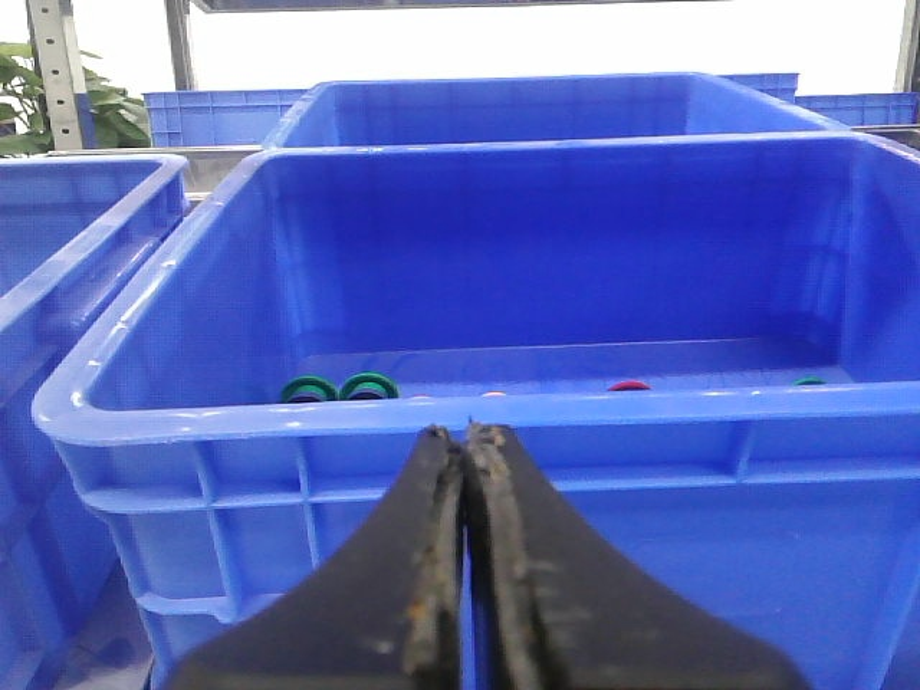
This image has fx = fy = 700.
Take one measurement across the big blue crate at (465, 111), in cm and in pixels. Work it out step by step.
Actual size ≈ 43.3 cm
Edge pixels: (286, 115), (783, 102)
Size in pixels = √((783 − 286)² + (115 − 102)²) = 497 px
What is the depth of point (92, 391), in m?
0.225
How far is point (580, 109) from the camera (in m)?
0.807
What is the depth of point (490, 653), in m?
0.081
